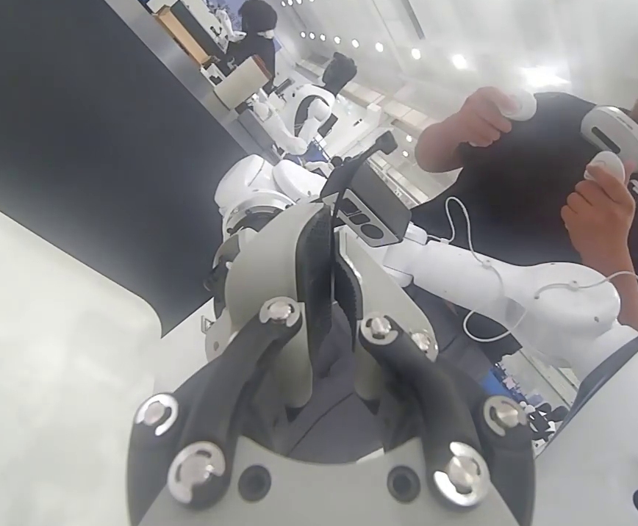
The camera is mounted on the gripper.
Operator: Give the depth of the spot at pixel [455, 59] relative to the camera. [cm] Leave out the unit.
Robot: 530.3
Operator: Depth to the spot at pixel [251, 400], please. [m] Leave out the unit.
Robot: 0.079
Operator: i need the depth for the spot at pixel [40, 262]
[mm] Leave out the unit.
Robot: 458
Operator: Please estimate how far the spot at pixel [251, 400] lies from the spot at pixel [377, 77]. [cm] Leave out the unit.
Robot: 736.8
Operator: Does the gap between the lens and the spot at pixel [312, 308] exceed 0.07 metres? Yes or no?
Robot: Yes.
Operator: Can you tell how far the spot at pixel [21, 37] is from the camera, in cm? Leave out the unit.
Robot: 53.8
